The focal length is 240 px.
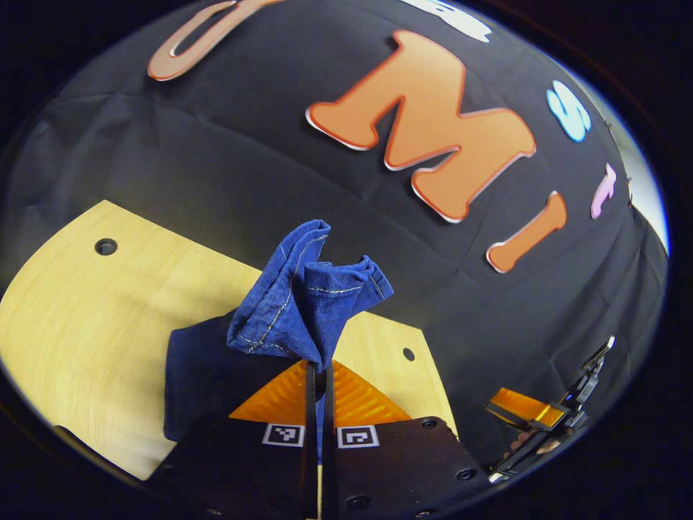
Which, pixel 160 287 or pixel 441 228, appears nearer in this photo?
pixel 160 287

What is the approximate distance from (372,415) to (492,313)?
0.725 m

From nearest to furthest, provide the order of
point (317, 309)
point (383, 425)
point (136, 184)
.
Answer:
point (383, 425)
point (317, 309)
point (136, 184)

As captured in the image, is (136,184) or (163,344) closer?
(163,344)

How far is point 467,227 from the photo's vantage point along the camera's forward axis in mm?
439

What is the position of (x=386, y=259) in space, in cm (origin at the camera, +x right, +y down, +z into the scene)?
(8.7, -0.1, 49.2)

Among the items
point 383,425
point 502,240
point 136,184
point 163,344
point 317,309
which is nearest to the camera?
point 383,425

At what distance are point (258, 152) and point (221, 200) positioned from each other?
12.8 centimetres

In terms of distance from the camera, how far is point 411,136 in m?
0.314

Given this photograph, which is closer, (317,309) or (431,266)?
(317,309)

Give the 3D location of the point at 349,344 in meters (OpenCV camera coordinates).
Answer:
(0.010, 0.241, 0.544)

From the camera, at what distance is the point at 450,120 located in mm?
288

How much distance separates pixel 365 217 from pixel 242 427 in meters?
0.403

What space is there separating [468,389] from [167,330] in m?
1.055

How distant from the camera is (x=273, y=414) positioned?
71mm

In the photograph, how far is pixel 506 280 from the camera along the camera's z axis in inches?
20.97

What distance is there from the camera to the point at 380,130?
308 millimetres

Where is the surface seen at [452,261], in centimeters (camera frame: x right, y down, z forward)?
(25.1, 0.3, 50.6)

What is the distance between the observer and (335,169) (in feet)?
1.159

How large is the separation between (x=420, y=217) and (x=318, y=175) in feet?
0.680

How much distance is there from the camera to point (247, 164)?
33.5 centimetres

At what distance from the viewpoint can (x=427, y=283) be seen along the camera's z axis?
1.793ft

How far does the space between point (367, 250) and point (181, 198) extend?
1.325 feet
